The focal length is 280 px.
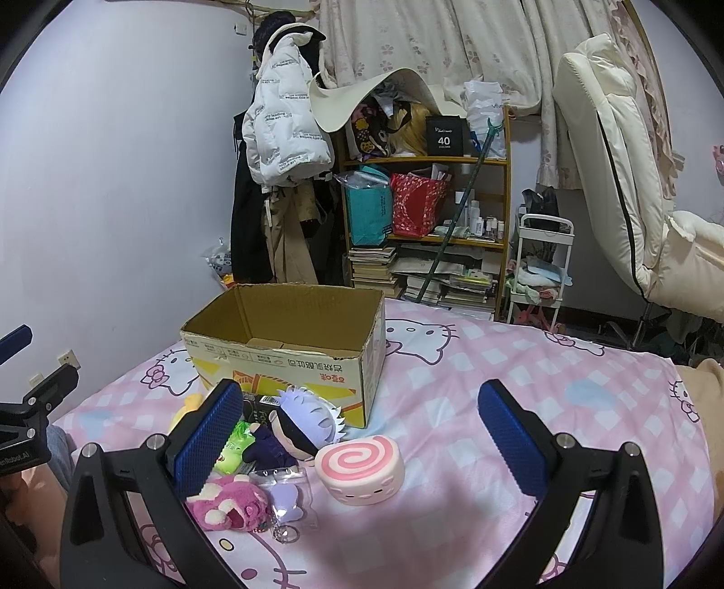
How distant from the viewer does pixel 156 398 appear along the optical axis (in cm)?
34.1

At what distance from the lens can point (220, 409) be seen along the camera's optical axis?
86mm

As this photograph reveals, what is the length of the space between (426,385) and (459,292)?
34.17 inches

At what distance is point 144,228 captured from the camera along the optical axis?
2.998ft

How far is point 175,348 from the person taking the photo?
0.488 m

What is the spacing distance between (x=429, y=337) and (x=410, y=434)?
0.644ft

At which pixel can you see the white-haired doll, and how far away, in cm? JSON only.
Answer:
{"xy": [308, 426], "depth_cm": 25.5}

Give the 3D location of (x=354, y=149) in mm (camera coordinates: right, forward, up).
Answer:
(-25, 1034, 625)

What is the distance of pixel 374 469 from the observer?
0.209 meters

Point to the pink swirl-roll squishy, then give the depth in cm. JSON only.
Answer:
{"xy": [362, 467], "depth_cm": 21.4}

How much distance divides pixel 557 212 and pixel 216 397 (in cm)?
95.9

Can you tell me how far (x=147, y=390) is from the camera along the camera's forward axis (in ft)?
1.176

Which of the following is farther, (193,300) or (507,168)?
(193,300)

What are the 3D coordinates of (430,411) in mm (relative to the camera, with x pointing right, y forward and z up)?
(87, 319, -136)

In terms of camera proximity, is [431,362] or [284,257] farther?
[284,257]

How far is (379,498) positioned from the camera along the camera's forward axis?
0.214 m

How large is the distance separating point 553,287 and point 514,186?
53.0 centimetres

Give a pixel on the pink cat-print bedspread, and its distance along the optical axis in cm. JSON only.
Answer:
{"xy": [498, 363], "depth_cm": 38.7}

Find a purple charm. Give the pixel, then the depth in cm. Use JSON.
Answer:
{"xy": [285, 494], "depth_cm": 21.8}

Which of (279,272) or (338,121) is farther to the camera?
(279,272)

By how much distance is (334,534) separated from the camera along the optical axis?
0.626ft

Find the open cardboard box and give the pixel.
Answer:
(290, 345)
